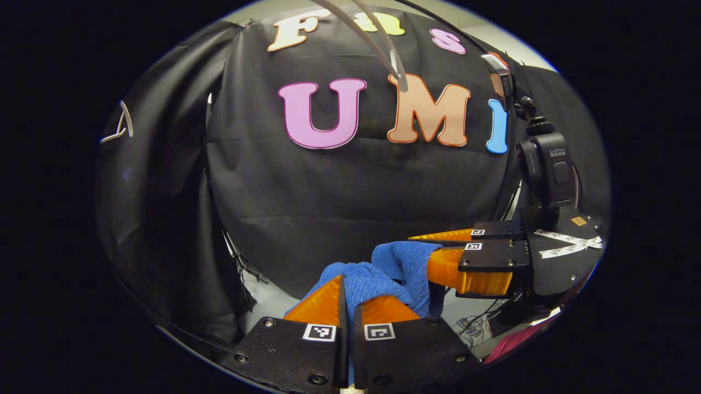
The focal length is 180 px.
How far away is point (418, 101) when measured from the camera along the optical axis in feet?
1.37

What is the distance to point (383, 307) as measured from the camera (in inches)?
3.43

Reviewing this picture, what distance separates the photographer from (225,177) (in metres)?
0.54

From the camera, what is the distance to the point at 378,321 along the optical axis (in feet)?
0.24

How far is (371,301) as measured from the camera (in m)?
0.10

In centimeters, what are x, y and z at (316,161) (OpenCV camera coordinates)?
(-10.0, -12.7, 50.0)

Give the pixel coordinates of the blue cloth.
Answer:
[391, 273]

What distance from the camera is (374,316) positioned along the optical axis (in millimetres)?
78

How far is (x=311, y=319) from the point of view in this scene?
72mm

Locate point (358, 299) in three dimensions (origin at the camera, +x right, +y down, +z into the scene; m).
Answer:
(0.005, 0.073, 0.096)

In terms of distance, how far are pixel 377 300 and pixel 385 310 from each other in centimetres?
1.4

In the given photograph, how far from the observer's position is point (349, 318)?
8.2 cm
